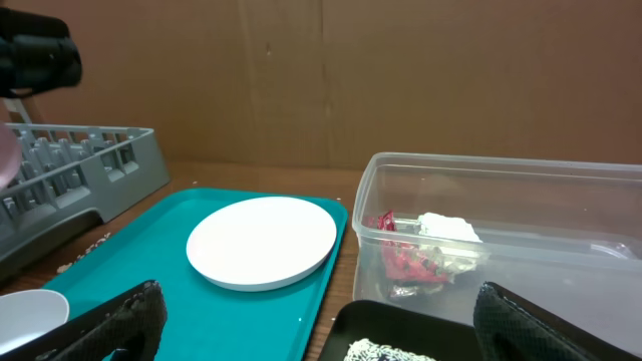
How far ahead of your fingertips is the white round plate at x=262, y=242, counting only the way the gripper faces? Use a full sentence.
To be level with the white round plate at x=262, y=242, the gripper must still advance 275 millimetres.
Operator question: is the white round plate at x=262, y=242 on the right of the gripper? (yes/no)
No.
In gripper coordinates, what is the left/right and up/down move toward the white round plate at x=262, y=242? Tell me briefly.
Move 74 millimetres to the left and 177 millimetres down.
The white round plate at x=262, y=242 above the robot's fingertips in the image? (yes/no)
Yes.
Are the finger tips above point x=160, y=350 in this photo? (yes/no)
Yes.
